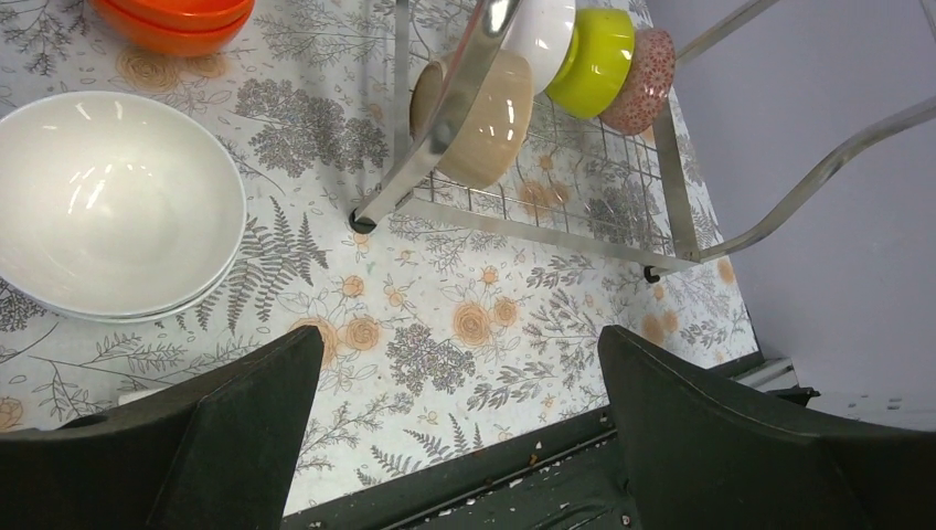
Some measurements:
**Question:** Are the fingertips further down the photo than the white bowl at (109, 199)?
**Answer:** Yes.

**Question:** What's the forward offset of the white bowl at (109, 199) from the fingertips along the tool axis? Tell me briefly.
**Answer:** About 12.6 centimetres, forward only.

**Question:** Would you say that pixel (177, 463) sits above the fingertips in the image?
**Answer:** No.

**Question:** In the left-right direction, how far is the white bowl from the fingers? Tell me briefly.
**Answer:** 20.9 centimetres to the left or so.

